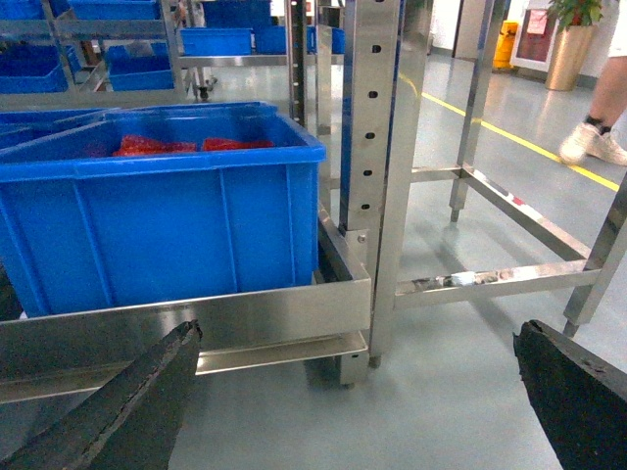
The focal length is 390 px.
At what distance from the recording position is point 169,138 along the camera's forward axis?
801mm

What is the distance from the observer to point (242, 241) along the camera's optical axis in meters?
0.426

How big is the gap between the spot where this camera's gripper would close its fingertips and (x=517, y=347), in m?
0.043

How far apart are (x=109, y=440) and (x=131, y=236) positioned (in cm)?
37.4

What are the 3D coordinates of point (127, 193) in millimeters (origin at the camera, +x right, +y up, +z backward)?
(-185, 49, -378)

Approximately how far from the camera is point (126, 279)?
1.374ft

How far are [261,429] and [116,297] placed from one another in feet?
1.269

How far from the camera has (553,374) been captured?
0.284 ft

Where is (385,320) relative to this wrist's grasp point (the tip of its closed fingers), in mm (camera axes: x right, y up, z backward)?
(112, -119, -629)

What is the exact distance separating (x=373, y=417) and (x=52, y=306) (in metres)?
0.535

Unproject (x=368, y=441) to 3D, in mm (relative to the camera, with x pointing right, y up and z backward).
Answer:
(83, -334, -664)

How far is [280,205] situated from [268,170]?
0.039 meters

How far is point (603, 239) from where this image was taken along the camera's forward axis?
790mm

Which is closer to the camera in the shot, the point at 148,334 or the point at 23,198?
the point at 23,198

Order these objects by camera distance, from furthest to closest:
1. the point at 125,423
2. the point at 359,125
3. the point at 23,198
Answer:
the point at 359,125 > the point at 23,198 > the point at 125,423

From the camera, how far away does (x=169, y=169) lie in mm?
366

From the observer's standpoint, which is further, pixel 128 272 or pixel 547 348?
pixel 128 272

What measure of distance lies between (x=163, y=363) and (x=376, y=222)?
0.505m

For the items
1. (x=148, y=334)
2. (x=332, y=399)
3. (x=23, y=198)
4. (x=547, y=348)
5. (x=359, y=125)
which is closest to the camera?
(x=547, y=348)

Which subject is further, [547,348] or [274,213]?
[274,213]

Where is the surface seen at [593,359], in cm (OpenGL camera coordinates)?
(6.0, -2.5, -8.5)

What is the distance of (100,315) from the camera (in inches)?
15.67

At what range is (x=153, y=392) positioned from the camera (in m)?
0.075

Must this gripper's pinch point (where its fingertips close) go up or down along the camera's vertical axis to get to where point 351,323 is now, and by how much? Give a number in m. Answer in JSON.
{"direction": "down", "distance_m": 0.072}

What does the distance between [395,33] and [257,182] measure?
0.235 m

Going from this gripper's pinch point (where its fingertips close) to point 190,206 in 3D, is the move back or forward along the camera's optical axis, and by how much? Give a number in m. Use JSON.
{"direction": "forward", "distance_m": 0.295}

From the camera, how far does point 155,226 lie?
399 mm
